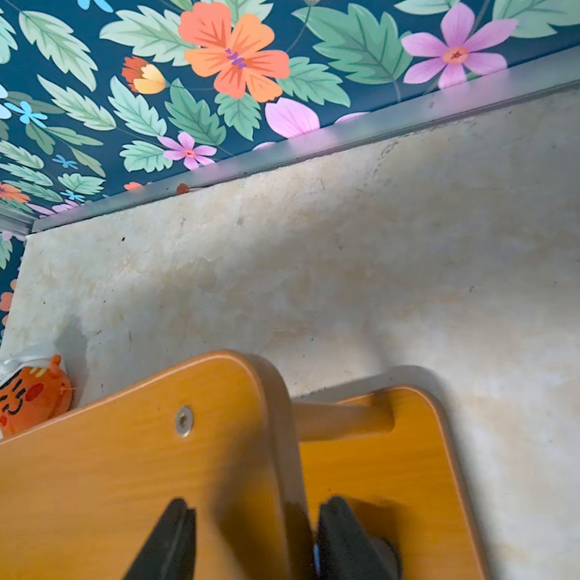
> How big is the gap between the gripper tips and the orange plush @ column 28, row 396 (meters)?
0.401
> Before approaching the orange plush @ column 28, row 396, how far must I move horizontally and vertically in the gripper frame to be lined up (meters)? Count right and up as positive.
(-0.230, -0.193)
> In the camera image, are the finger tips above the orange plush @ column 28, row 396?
no
